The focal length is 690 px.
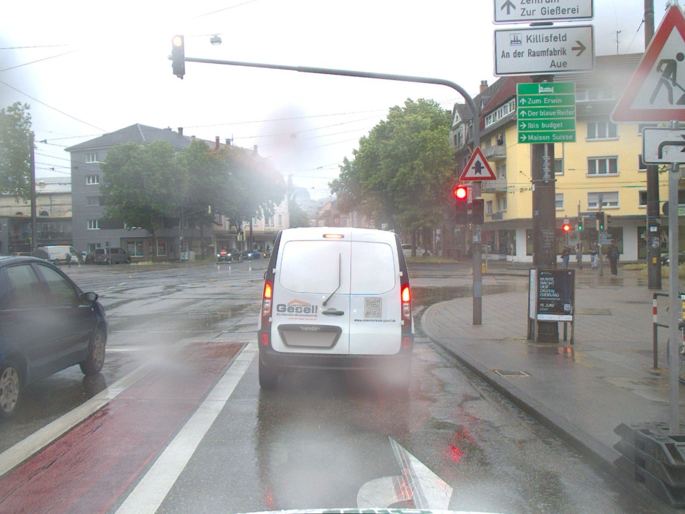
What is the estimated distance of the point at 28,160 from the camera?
75618 mm

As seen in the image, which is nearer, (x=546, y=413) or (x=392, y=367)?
(x=546, y=413)

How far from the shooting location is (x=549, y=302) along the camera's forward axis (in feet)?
40.1

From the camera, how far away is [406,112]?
41.5 ft

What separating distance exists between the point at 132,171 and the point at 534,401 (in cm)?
7345

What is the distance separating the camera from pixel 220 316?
7.34 m

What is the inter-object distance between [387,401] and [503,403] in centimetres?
120

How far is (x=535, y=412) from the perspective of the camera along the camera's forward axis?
6.65 metres

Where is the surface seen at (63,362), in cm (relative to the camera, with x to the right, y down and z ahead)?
(-294, 106, 727)

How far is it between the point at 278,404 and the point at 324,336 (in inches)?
33.1

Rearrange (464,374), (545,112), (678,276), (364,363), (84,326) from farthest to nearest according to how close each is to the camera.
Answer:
(678,276) > (545,112) > (464,374) > (84,326) > (364,363)

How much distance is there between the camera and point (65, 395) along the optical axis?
6225 mm

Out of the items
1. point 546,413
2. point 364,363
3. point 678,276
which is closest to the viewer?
point 546,413

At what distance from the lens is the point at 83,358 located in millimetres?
8210

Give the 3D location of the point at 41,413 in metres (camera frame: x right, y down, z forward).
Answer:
(-2.62, 1.30, 6.02)

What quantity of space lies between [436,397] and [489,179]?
8906mm

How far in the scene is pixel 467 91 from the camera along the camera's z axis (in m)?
12.4

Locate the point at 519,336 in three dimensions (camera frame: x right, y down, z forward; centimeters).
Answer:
(323, 139, 1260)

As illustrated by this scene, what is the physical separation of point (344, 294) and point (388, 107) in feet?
19.5

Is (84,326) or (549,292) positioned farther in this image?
(549,292)

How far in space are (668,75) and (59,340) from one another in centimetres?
615

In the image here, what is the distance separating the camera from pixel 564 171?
39.9ft

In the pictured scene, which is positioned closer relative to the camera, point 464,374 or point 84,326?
point 84,326
